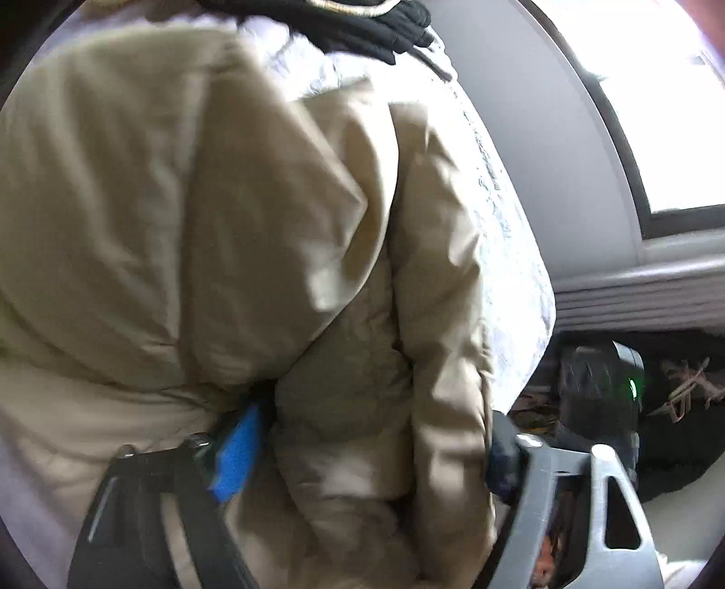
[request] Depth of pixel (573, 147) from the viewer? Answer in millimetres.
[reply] 658 mm
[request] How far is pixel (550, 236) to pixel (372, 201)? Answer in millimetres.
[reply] 1167 mm
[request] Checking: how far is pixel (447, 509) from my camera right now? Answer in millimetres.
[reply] 68 mm
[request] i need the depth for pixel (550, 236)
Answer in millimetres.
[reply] 933 mm
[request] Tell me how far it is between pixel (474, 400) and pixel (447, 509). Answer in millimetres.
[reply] 37 mm
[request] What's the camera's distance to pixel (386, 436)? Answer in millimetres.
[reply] 91 mm
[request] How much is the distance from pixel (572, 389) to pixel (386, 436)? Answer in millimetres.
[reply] 1035 mm
